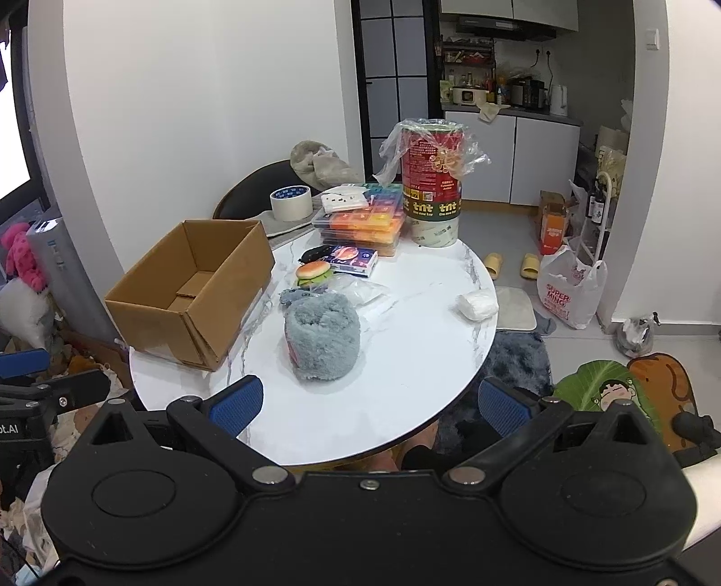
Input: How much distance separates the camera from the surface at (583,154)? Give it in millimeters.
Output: 1904
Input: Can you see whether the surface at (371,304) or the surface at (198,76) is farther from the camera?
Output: surface at (198,76)
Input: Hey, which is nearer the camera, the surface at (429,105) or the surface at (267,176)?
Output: surface at (267,176)
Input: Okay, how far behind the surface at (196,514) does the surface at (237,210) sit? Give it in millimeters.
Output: 1009
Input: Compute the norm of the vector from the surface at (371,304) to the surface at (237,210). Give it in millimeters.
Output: 809
